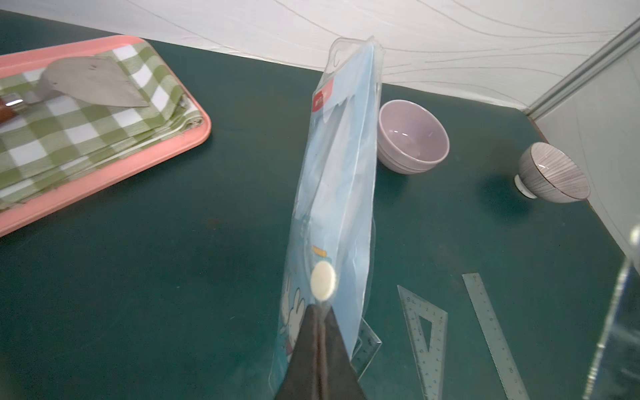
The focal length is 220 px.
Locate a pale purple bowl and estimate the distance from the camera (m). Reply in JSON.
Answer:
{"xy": [412, 138], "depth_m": 0.360}

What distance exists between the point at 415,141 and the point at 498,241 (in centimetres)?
19.5

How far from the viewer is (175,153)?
271 mm

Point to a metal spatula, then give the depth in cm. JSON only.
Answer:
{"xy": [93, 81], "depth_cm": 27.1}

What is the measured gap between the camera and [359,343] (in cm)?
23.4

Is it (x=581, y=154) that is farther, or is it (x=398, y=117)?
(x=581, y=154)

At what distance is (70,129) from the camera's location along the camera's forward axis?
252 mm

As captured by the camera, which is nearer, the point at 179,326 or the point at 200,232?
the point at 179,326

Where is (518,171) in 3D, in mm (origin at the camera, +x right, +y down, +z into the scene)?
(368, -38, 408)

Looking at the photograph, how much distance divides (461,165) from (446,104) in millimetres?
164

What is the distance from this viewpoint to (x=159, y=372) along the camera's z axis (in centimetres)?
18.7

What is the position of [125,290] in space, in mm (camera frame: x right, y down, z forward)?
(-177, 83, 207)

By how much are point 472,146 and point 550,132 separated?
30.8 cm

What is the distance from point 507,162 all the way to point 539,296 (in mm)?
250

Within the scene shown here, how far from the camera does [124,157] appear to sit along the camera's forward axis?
25.7 centimetres

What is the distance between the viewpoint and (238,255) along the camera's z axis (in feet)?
0.801

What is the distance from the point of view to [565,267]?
0.358m

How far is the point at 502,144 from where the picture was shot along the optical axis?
1.577 ft

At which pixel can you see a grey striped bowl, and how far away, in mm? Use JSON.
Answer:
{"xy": [554, 173], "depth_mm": 410}

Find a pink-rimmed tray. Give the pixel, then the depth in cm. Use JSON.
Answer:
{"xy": [87, 187], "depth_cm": 22.9}

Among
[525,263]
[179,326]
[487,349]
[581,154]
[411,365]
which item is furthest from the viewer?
[581,154]
